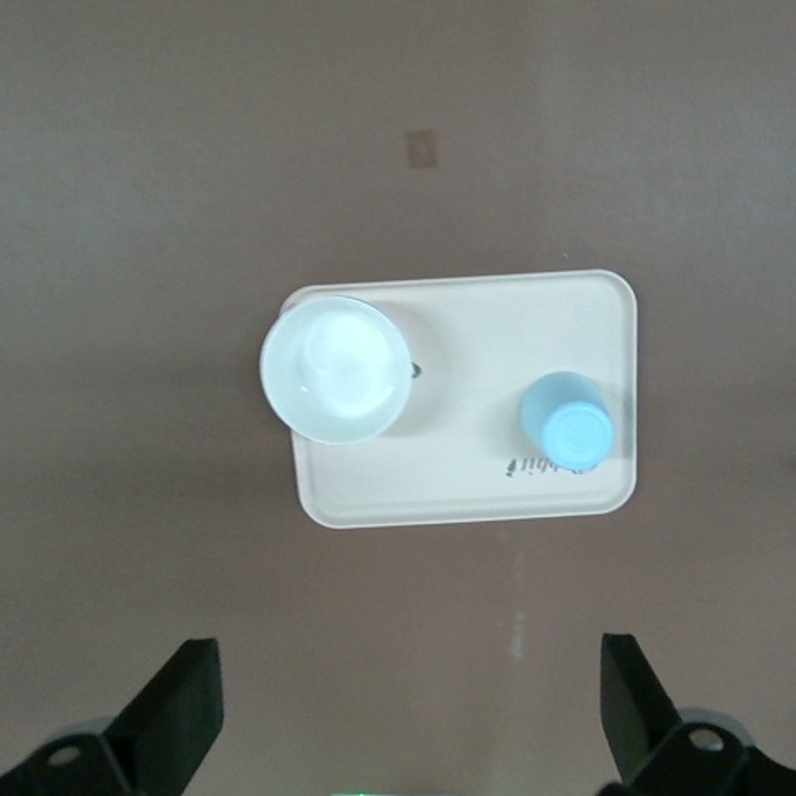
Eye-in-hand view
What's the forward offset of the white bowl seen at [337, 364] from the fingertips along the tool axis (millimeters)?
That'd be 389 millimeters.
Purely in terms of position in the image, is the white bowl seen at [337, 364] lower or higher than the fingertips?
In the image, the white bowl seen at [337, 364] appears higher than the fingertips.
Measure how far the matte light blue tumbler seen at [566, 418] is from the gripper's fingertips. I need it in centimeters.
About 34.2 centimeters.
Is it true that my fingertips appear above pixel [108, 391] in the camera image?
No.
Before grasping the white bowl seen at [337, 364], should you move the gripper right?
no
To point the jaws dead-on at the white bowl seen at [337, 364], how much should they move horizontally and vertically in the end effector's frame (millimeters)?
Shift 90 millimeters to the left and 63 millimeters up.
